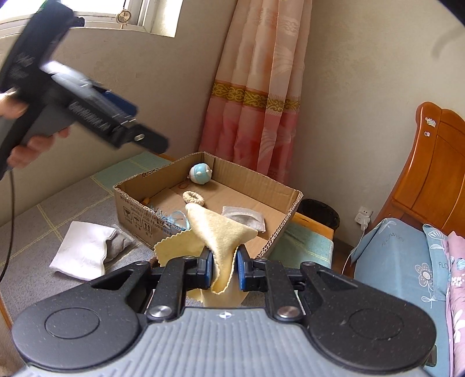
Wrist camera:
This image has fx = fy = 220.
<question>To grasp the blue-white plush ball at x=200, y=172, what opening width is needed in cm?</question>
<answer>4.8 centimeters</answer>
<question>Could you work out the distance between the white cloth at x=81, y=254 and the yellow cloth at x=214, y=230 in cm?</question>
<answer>26.7 centimeters</answer>
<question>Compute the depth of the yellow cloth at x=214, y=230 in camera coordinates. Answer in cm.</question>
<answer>13.0 centimeters</answer>
